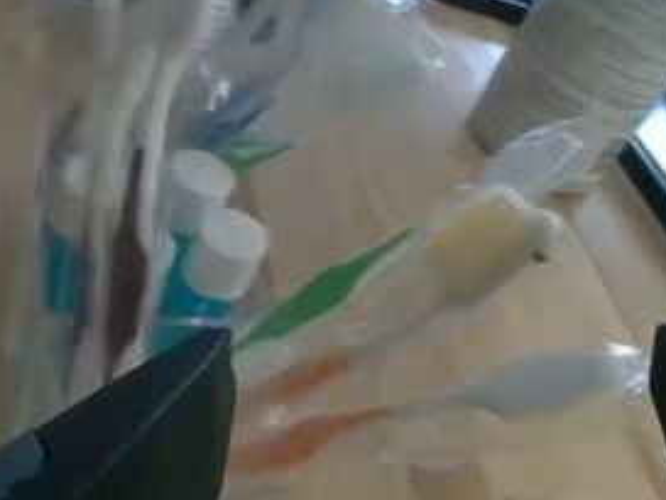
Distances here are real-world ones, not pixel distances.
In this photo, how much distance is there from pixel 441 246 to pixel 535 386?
0.135 feet

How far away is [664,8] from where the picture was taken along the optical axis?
44.9 cm

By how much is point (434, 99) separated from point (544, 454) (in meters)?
0.299

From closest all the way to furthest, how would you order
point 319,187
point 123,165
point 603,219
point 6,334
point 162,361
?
point 162,361
point 123,165
point 6,334
point 319,187
point 603,219

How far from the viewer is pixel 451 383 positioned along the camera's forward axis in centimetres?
37.8

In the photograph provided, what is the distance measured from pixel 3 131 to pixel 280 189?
0.141 meters

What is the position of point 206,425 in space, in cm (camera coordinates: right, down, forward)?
(-1.5, 2.0, 9.4)

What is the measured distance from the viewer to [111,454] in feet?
0.232

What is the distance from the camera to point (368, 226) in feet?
1.451

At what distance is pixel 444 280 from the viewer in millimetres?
173

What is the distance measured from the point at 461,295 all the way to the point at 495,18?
2.064ft

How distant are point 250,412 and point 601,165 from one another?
0.396 meters

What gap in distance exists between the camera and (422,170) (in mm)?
506

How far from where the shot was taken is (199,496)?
0.304 ft

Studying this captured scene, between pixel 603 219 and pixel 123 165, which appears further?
pixel 603 219

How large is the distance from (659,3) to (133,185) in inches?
14.91

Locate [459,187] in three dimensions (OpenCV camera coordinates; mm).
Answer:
(82, -41, 509)

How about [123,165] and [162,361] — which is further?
[123,165]

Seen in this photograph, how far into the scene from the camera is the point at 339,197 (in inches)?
17.76

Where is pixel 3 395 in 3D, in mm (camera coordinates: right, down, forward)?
(-117, 52, 291)

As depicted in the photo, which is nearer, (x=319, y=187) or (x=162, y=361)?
(x=162, y=361)

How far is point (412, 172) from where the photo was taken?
500 mm

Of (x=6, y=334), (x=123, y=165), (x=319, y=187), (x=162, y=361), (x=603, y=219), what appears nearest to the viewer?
(x=162, y=361)
